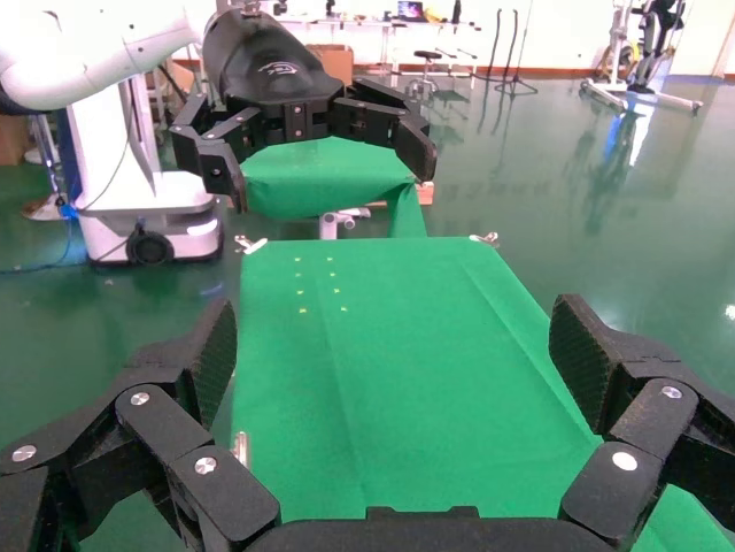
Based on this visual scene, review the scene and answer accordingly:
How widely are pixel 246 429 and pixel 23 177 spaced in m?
2.610

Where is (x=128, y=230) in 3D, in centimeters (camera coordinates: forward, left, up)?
(181.3, 87.4, 16.5)

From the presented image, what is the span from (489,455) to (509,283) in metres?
0.416

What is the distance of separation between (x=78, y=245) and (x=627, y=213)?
98.40 inches

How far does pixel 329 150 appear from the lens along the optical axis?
1.560 meters

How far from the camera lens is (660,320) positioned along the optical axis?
70.06 inches

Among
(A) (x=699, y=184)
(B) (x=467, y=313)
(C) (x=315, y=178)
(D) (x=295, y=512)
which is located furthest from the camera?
(A) (x=699, y=184)

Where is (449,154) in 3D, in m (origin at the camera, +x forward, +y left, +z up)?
(3.120, -0.507, 0.751)

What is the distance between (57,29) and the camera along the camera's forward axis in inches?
19.30

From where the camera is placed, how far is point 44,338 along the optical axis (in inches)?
60.62

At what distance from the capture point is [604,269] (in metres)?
2.052

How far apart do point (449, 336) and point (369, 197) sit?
0.697m

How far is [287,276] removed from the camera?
0.991m

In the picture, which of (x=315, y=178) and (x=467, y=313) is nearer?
(x=467, y=313)

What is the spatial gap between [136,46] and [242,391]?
0.460m

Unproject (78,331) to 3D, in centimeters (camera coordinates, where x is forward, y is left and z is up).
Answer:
(157.0, 91.8, -17.7)

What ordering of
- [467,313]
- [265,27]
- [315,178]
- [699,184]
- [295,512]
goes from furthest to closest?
[699,184] → [315,178] → [467,313] → [295,512] → [265,27]

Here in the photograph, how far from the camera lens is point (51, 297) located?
67.64 inches

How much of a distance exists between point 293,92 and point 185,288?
1606mm

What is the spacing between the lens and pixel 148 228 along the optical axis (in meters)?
1.838

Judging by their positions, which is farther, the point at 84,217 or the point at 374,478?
the point at 84,217

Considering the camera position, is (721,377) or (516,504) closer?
(516,504)

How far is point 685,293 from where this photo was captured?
75.76 inches
